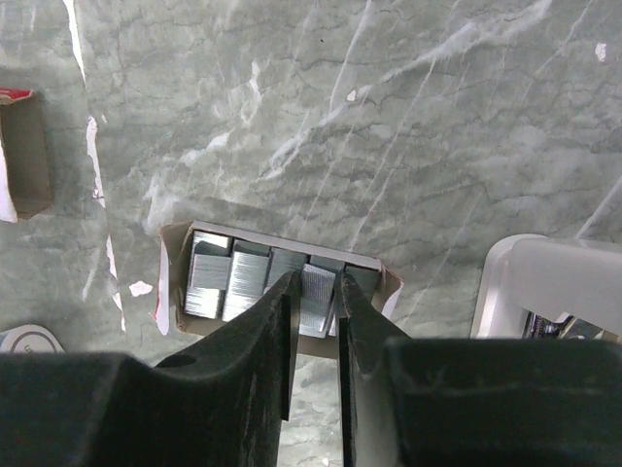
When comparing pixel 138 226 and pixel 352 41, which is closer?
pixel 352 41

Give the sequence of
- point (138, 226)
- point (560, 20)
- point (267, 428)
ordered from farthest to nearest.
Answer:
point (138, 226) → point (560, 20) → point (267, 428)

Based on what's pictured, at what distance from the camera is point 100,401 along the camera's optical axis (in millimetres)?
32

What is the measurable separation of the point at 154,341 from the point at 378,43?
13.9 cm

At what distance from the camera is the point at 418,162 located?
142 millimetres

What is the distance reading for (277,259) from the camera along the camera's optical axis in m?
0.151

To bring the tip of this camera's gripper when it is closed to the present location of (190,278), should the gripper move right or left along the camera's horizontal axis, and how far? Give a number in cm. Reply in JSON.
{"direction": "left", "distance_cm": 4.6}

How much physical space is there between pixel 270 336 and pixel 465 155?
0.092 m

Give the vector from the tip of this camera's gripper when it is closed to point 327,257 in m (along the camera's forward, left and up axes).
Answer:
(0.002, -0.003, 0.009)

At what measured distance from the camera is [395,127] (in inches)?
5.41

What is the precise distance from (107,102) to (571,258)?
143mm

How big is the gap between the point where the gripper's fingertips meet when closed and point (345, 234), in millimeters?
20

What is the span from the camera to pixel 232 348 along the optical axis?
0.272 feet

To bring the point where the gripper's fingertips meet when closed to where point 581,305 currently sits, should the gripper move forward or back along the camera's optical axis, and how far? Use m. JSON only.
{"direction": "back", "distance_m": 0.053}

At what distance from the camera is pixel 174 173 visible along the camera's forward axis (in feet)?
0.477

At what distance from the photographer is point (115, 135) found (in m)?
0.141

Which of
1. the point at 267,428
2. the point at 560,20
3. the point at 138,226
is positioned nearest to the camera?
the point at 267,428

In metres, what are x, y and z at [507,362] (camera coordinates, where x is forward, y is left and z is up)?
(0.032, -0.015, -0.010)

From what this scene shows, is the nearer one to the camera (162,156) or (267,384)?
(267,384)

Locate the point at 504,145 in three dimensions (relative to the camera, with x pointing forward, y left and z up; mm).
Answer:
(139, -66, 30)

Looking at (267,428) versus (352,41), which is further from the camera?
(352,41)

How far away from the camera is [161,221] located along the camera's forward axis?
0.500ft

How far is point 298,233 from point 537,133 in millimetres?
89

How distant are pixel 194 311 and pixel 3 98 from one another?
0.290ft

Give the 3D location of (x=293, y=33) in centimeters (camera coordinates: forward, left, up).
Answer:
(12.7, 0.5, 6.0)

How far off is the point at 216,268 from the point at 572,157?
0.427ft

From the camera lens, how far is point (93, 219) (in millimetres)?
153
